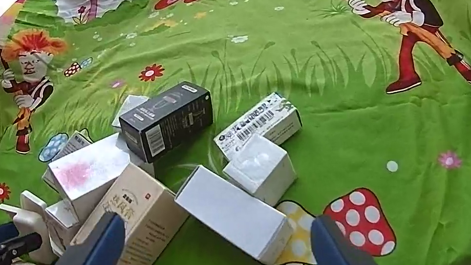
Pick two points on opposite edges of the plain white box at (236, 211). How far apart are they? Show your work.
Physical size ~ 3.6 cm
Edges: (221, 237), (247, 193)
Apparent size = sqrt((247 - 221)**2 + (237 - 193)**2) = 51 px
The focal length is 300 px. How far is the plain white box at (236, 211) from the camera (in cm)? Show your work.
Distance = focal length * physical size / apparent size = 300 * 3.6 / 51 = 21.2 cm
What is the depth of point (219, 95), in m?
0.325
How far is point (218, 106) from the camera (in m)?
0.318
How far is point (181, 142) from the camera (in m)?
0.286
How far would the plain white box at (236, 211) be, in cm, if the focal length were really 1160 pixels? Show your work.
Distance = focal length * physical size / apparent size = 1160 * 3.6 / 51 = 81.9 cm
